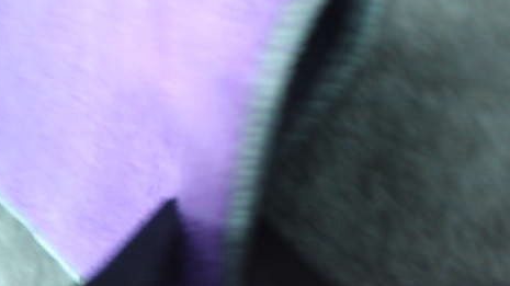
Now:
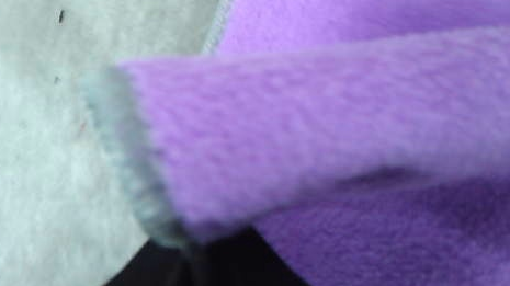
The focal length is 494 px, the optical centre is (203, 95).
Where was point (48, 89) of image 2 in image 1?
out of view
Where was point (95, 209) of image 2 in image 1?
out of view
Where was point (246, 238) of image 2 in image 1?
on the gripper
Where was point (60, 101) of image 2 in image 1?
out of view
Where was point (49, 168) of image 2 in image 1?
out of view
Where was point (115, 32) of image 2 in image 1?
out of view
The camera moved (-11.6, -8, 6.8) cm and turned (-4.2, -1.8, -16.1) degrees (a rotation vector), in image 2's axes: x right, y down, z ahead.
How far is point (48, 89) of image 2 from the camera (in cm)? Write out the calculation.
Match in image 1: out of view, so can't triangulate
Depth by eye ≈ 29.3 cm
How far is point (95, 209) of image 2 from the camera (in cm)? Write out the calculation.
Match in image 1: out of view, so can't triangulate
Depth by eye ≈ 24.2 cm
